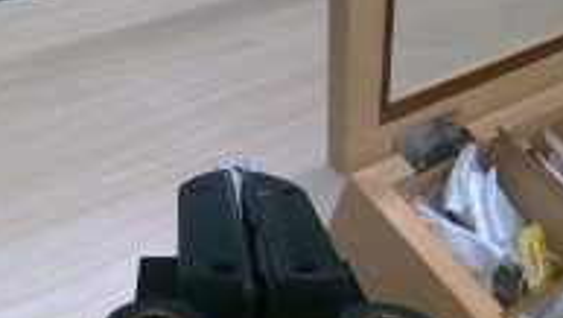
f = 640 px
Prompt: Depth to the spot at pixel (x=109, y=4), please. (Unit: cm) Return JSON.
Response: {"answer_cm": 45}

Prompt: Camera distance of the spot at pixel (x=237, y=135), in cm? Return JSON.
Response: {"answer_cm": 39}

Prompt: Which is closest to the camera between the spot at pixel (x=401, y=278) and the spot at pixel (x=13, y=185)? Return JSON.
Response: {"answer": "spot at pixel (x=401, y=278)"}

